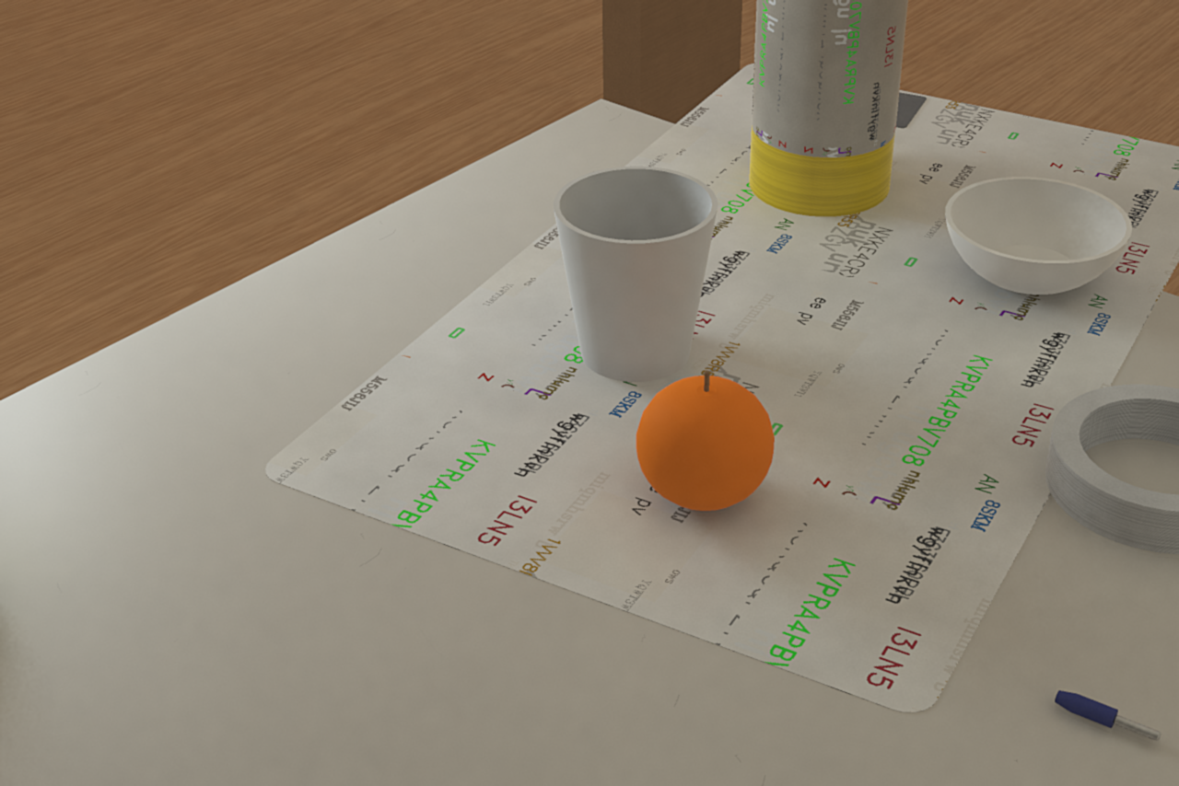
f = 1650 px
Farther one, the bowl located at (1036, 233) or the plug located at (1102, 713)? The bowl, I'd say.
Less than 50 centimetres between the lens and the spot at pixel (1075, 458)? True or false? false
The spot at pixel (229, 15) closer than the spot at pixel (114, 598)? True or false? false
Which is closest to the camera between the spot at pixel (800, 267) and the spot at pixel (375, 640)? That would be the spot at pixel (375, 640).
distance from the plug located at (1102, 713) to the spot at pixel (1075, 458)? (Unit: cm) ~14.7 centimetres
Tell me how far into the scene the spot at pixel (767, 177) sits, measured from the camera. (Unit: cm) I'd say 101.1 centimetres.
Estimate the camera's range to the spot at pixel (810, 208). (Unit: cm) Depth: 100.4 centimetres.
How far does the bowl located at (1036, 233) sit from the spot at pixel (810, 208)? (Unit: cm) Estimated: 13.4 centimetres.
